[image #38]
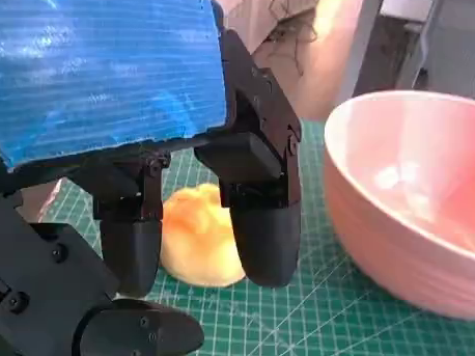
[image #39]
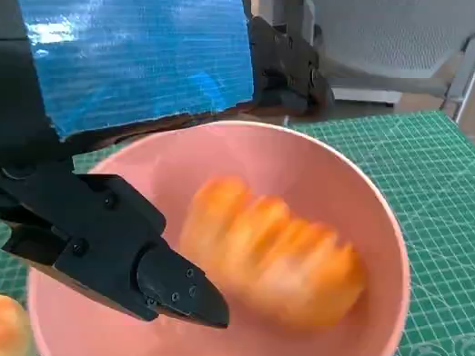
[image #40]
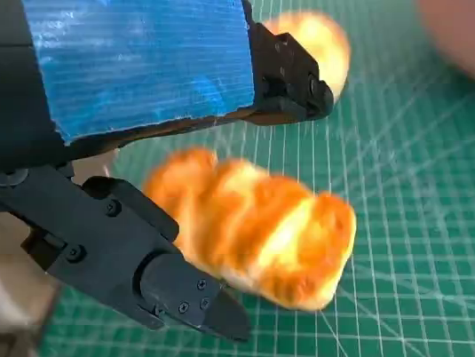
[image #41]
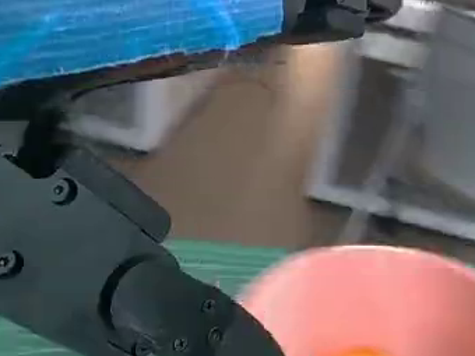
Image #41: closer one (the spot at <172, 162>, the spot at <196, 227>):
The spot at <196, 227>.
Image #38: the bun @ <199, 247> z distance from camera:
26.3 cm.
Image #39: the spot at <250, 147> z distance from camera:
27.7 cm.
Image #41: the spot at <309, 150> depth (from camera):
204.3 cm.
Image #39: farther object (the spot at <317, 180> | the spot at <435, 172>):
The spot at <435, 172>.
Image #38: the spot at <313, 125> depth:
48.4 cm.
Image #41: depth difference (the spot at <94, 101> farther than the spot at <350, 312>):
140.4 cm.
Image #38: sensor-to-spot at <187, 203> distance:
27.8 cm.
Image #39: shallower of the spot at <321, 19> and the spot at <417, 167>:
The spot at <417, 167>.
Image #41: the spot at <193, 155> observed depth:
188.5 cm.
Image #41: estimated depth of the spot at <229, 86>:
245.0 cm.
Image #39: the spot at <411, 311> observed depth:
26.2 cm.
